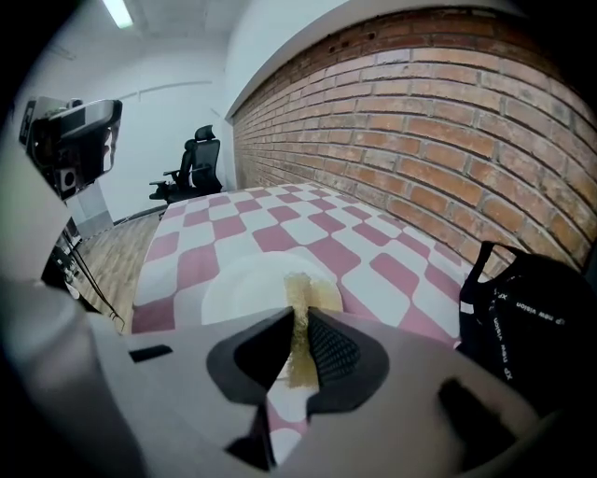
Which one's further back, the plate at pixel (x=244, y=285) or the thin yellowish sponge at pixel (x=300, y=292)?
A. the thin yellowish sponge
B. the plate
B. the plate

I want to know how far the office chair at pixel (x=197, y=160) is from the camera.
A. 683 millimetres
B. 977 millimetres
C. 1398 millimetres
D. 477 millimetres
C. 1398 millimetres

If you measured from the camera, would the point at (x=415, y=181) or the point at (x=410, y=306) be closer?
A. the point at (x=410, y=306)
B. the point at (x=415, y=181)
A. the point at (x=410, y=306)

i need the depth for the point at (x=207, y=149)
A. 2539 millimetres
B. 384 millimetres
C. 1353 millimetres
D. 721 millimetres
C. 1353 millimetres

How far back is the point at (x=258, y=180) relative to the point at (x=230, y=288), as seen by the camera?
A. 1201 millimetres
B. 3000 millimetres
C. 4740 millimetres
D. 1898 millimetres
A. 1201 millimetres

Between the point at (x=378, y=247) and the point at (x=221, y=254), which is at greater depth?
A. the point at (x=378, y=247)
B. the point at (x=221, y=254)
A. the point at (x=378, y=247)

Please determine how far apart the plate at pixel (x=244, y=285) and the point at (x=230, y=288) are.
18 millimetres

